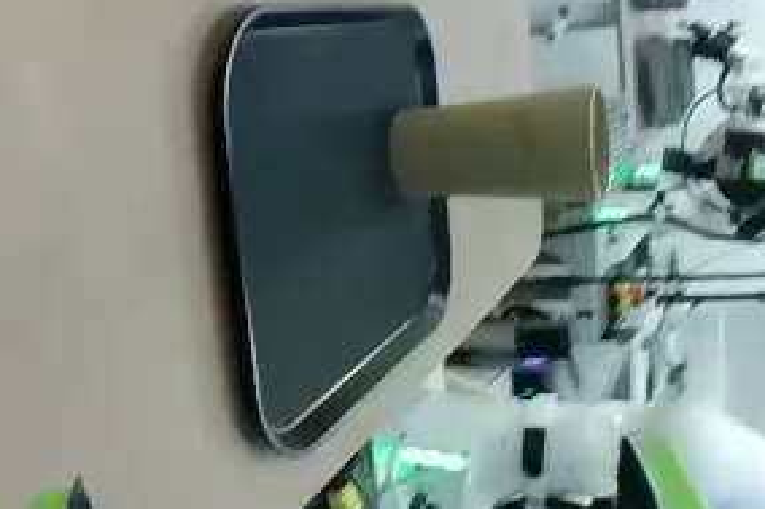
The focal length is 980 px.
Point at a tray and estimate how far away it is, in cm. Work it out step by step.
Position in the image: (340, 259)
Opposite edges: (316, 9), (350, 407)
Size in pixels = sqrt((350 - 316)^2 + (407 - 9)^2) = 399 px
True size: about 26.3 cm
Depth = focal length * true size / size in pixels = 980 * 26.3 / 399 = 64.6 cm
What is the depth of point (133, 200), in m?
0.445
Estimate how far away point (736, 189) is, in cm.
102.7
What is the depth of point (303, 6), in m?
0.579
